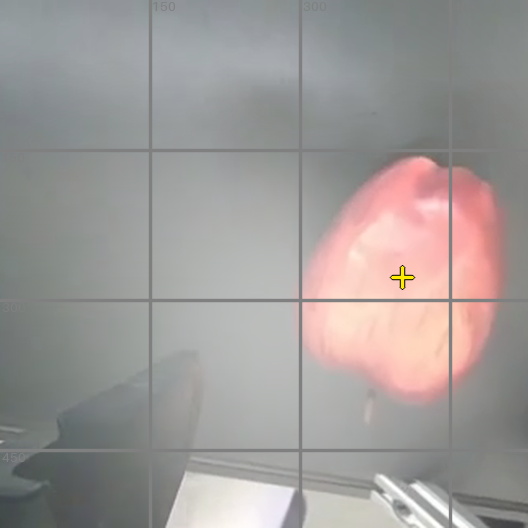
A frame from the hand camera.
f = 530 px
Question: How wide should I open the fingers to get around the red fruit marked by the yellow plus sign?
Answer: 55 millimetres

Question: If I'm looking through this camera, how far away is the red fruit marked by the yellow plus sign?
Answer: 148 millimetres

